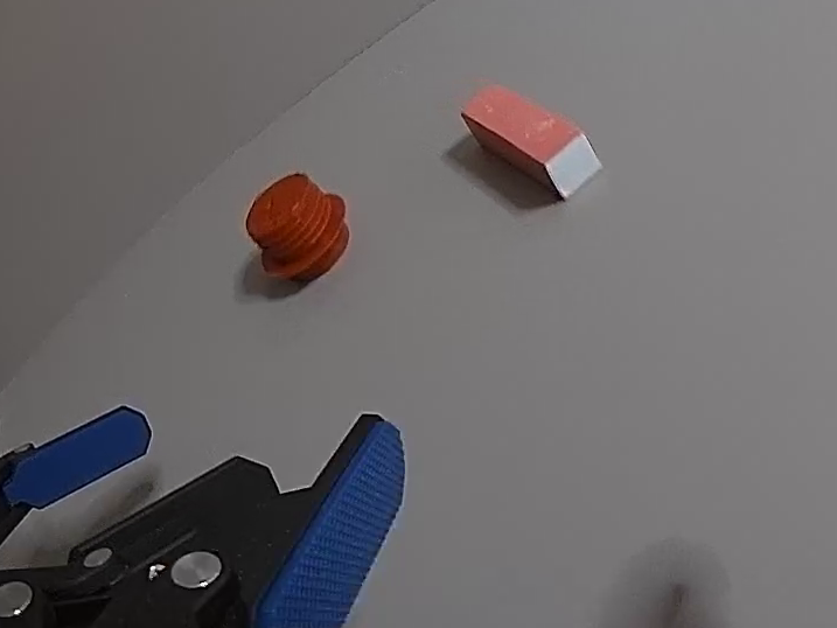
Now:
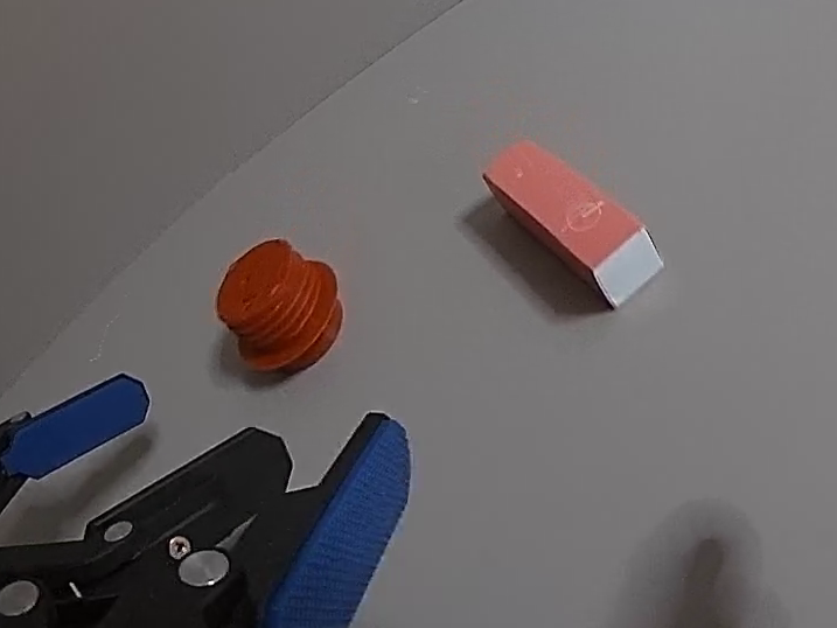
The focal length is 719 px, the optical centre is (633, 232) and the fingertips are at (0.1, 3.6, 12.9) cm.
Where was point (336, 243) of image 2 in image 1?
[341, 183]
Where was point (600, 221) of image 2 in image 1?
[551, 132]
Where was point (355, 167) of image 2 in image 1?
[355, 128]
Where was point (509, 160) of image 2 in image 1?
[482, 100]
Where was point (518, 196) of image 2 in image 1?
[489, 123]
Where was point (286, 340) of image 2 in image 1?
[302, 249]
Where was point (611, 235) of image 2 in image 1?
[559, 140]
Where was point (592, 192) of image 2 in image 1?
[546, 114]
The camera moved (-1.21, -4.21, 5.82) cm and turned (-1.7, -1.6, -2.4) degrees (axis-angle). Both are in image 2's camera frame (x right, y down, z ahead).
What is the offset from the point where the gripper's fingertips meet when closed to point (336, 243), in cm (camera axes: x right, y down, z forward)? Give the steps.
Match in image 1: (341, 183)
Lens distortion: noticeable, but triangulation still works here
With the camera's turn undone = (341, 183) rotated by (1.7, 1.6, 2.4) degrees = (366, 150)
Disparity in y = 150 - 243 = -93 px
Pixels from centre = 150 - 232 = -82 px
Depth = (focal length · move down - pixels from centre · move ahead) / disparity = (719 · (-4.21) - (-82) · 5.82) / (-93) = (-3026.99 - (-477.24)) / (-93) = -2549.75 / (-93) = 27.4 cm
Right of the camera ≈ -12.1 cm
Down from the camera ≈ 0.4 cm
From the fingertips = (right, down, depth) - fingertips = (-12.1, 0.4, 27.4) - (0.1, 3.6, 12.9) = (-12.2, -3.2, 14.5) cm
If I closed now, would that point be between the fingertips? no
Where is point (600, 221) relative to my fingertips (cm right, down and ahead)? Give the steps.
Match in image 1: (551, 132)
Lens distortion: small
With the camera's turn undone = (551, 132) rotated by (1.7, 1.6, 2.4) degrees = (576, 108)
Disparity in y = 108 - 221 = -113 px
Pixels from centre = 108 - 232 = -124 px
Depth = (focal length · move down - pixels from centre · move ahead) / disparity = (719 · (-4.21) - (-124) · 5.82) / (-113) = (-3026.99 - (-721.68)) / (-113) = -2305.31 / (-113) = 20.4 cm
Right of the camera = (x - centre x) · depth / focal length = (600 - 633) · 20.4 / 719 = -0.9 cm
Down from the camera = (y - centre y) · depth / focal length = (221 - 232) · 20.4 / 719 = -0.3 cm
From the fingertips = (right, down, depth) - fingertips = (-0.9, -0.3, 20.4) - (0.1, 3.6, 12.9) = (-1.0, -3.9, 7.5) cm
If I closed now, would that point be between the fingertips? no
